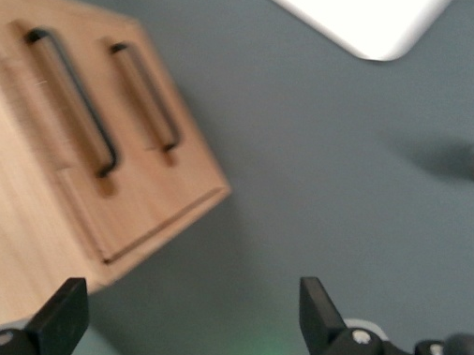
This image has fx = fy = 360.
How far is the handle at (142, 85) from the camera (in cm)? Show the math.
Physical size ≈ 17.0 cm
Edges: (119, 42), (175, 147)
Size in pixels = √((175 − 119)² + (147 − 42)²) = 119 px
Distance = focal length × physical size / size in pixels = 360 × 17.0 / 119 = 51.4 cm
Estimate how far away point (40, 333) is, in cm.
10.6
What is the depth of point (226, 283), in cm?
65.9
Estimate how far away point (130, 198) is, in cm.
38.9
